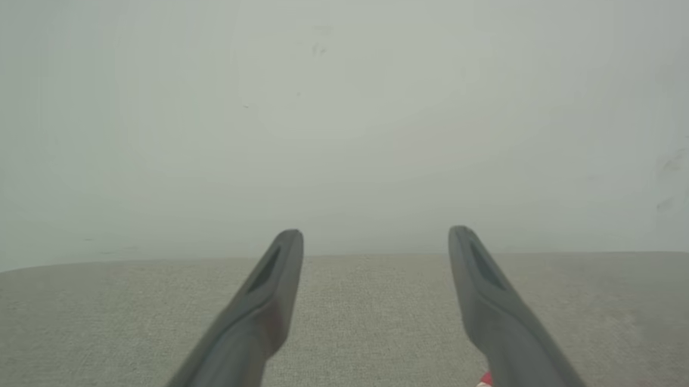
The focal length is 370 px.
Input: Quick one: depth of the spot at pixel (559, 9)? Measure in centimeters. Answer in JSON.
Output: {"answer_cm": 57.5}
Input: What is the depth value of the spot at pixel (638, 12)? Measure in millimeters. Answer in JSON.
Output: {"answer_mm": 582}
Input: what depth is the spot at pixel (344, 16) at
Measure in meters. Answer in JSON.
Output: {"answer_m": 0.568}
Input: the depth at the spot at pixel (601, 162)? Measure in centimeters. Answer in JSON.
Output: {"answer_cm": 67.7}
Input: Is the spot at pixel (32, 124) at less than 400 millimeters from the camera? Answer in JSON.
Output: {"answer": false}
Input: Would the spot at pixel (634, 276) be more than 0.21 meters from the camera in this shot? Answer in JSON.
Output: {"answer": true}
